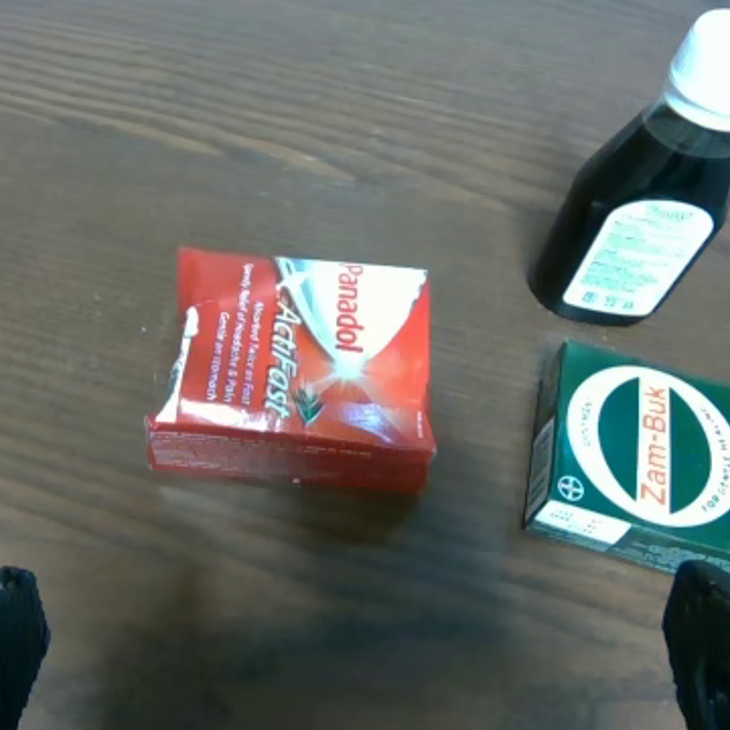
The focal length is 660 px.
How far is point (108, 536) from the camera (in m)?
0.197
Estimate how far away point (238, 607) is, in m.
0.190
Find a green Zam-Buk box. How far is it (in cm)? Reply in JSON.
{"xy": [639, 467], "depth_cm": 19.8}
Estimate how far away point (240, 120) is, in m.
0.311
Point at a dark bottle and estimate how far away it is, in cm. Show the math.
Location: (643, 211)
Opposite edges: (620, 132), (724, 213)
Size in pixels = √((724 - 620)² + (213 - 132)²) = 132 px
Actual size ≈ 4.3 cm
Distance = focal length × actual size / size in pixels = 660 × 4.3 / 132 = 21.5 cm
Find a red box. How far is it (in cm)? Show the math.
Location: (297, 404)
Opposite edges: (176, 359), (427, 381)
Size in pixels = √((427 - 176)² + (381 - 359)²) = 252 px
Actual size ≈ 7.6 cm
Distance = focal length × actual size / size in pixels = 660 × 7.6 / 252 = 19.9 cm
